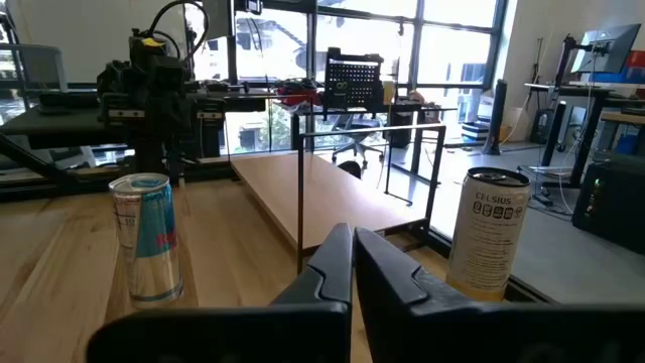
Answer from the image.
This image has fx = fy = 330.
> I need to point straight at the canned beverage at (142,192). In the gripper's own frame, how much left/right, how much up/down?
left: 17.7 cm; down: 5.3 cm
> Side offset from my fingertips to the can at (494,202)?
right: 13.4 cm
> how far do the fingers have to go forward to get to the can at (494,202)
16.4 cm
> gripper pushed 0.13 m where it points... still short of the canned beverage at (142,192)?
yes
